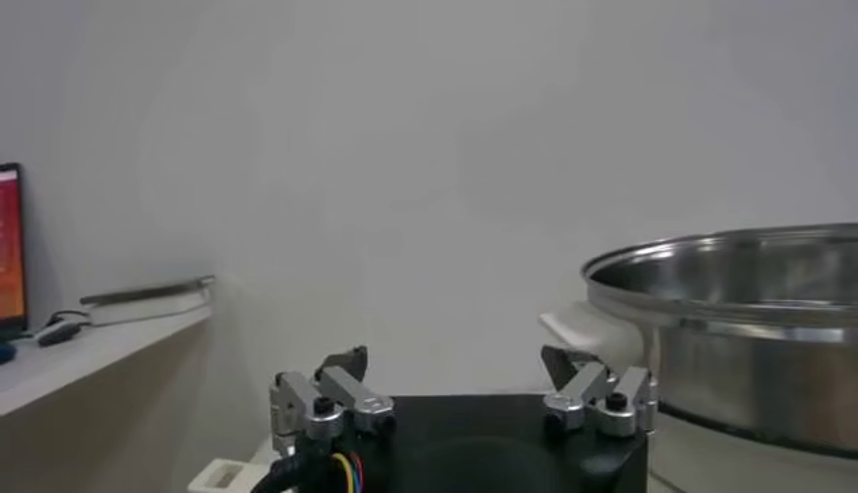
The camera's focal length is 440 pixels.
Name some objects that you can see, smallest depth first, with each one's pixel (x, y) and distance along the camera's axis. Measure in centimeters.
- stainless steel pot: [750, 334], 22.2 cm
- white book: [118, 312], 59.3 cm
- monitor: [12, 286], 63.3 cm

